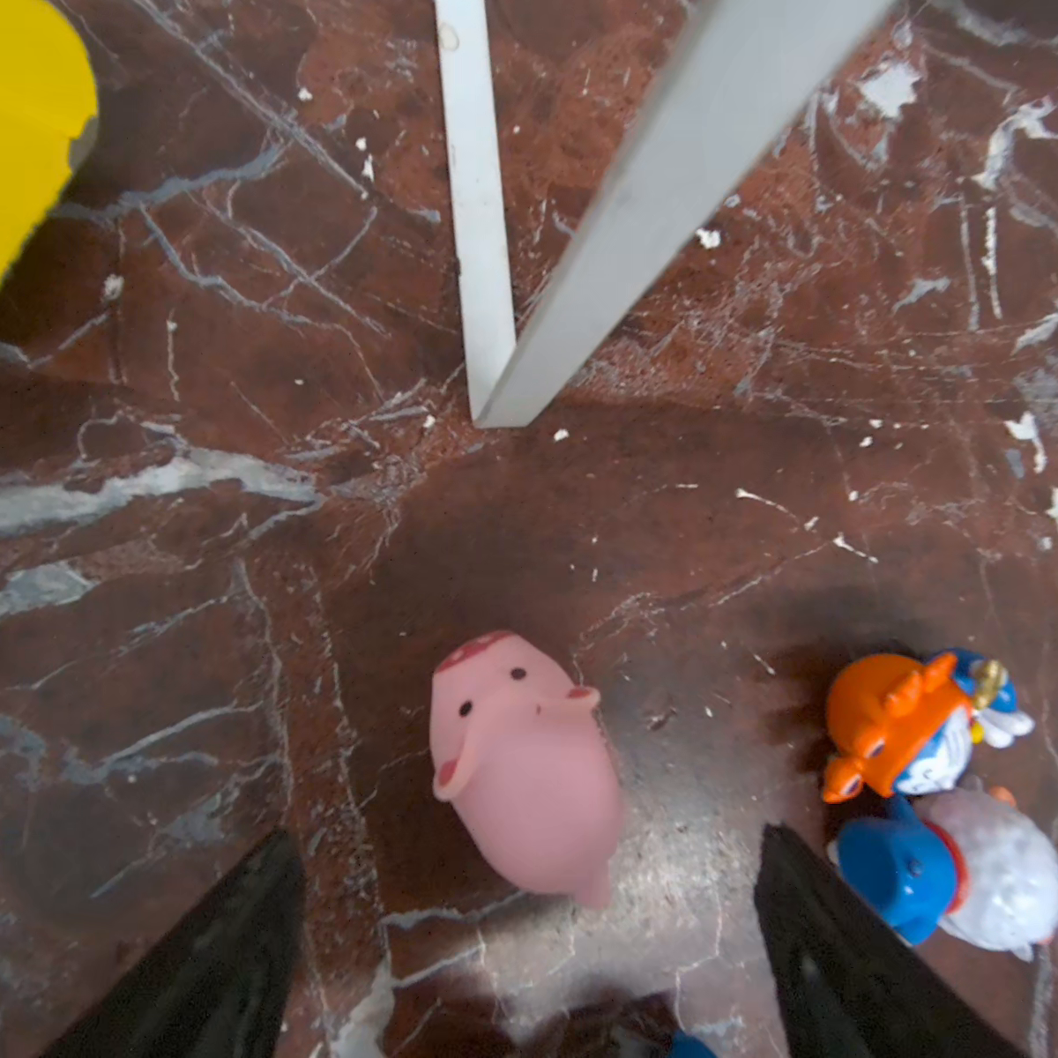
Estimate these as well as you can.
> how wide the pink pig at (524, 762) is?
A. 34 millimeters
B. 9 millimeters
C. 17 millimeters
A.
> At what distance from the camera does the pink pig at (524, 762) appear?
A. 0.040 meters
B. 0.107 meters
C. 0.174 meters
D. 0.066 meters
B.
